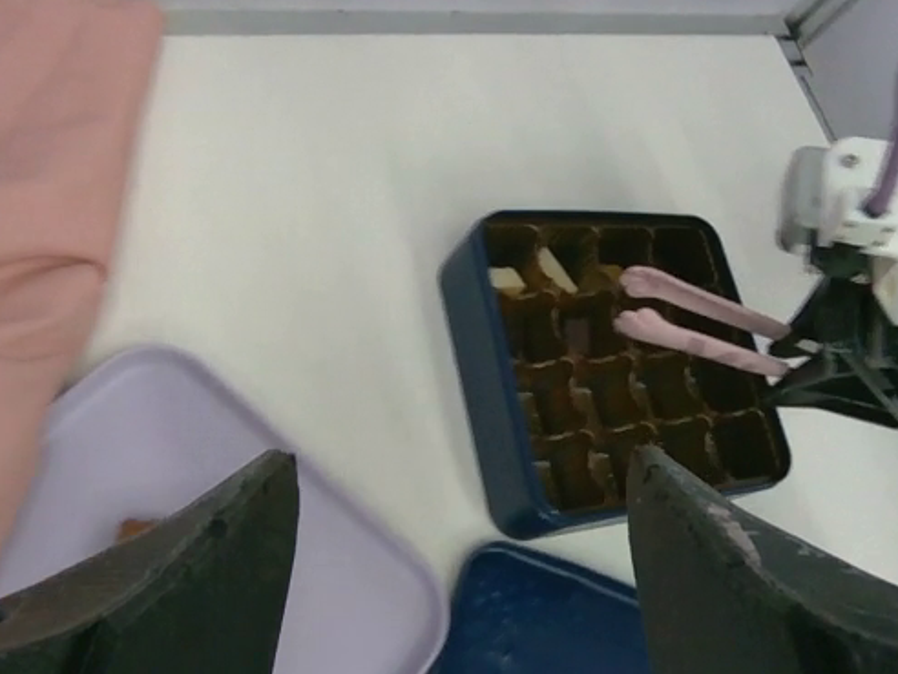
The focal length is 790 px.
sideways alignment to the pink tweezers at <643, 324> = 9.4 centimetres to the right
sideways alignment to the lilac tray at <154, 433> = 15.5 centimetres to the left
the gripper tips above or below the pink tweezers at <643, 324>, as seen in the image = below
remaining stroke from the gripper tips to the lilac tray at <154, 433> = 14.2 centimetres
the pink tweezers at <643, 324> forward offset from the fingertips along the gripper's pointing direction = 19.9 centimetres
